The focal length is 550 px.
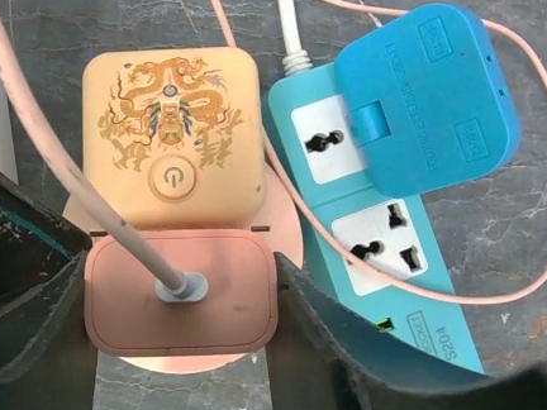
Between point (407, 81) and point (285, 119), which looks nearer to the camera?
point (407, 81)

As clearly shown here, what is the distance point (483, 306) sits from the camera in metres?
0.28

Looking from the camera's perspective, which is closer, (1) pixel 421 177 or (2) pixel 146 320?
(2) pixel 146 320

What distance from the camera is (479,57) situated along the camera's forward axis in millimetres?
195

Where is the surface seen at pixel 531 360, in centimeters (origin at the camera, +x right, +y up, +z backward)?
(12.1, -7.4, -28.3)

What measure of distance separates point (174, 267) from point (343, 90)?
5.30 inches

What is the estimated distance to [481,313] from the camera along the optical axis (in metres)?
0.28

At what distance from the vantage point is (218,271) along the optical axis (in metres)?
0.12

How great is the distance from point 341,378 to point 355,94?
0.17 meters

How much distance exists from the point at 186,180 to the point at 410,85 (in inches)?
3.85

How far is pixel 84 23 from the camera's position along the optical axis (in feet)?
0.81

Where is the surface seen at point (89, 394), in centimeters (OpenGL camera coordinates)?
(-4.1, -4.3, -11.8)

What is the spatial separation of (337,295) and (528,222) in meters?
0.11

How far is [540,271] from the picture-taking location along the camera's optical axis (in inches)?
11.26

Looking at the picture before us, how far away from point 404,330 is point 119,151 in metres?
0.14

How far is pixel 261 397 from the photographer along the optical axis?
0.25m

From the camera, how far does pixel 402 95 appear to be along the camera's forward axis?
21.3cm

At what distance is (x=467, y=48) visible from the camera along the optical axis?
19.7 centimetres

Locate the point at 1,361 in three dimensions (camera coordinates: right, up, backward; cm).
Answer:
(-3.8, -2.2, -7.3)

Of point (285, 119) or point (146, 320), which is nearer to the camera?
point (146, 320)

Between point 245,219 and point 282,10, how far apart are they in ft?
0.42

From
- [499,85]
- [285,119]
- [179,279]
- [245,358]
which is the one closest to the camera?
[179,279]

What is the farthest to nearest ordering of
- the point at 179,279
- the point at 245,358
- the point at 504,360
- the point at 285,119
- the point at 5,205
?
the point at 504,360, the point at 245,358, the point at 285,119, the point at 5,205, the point at 179,279
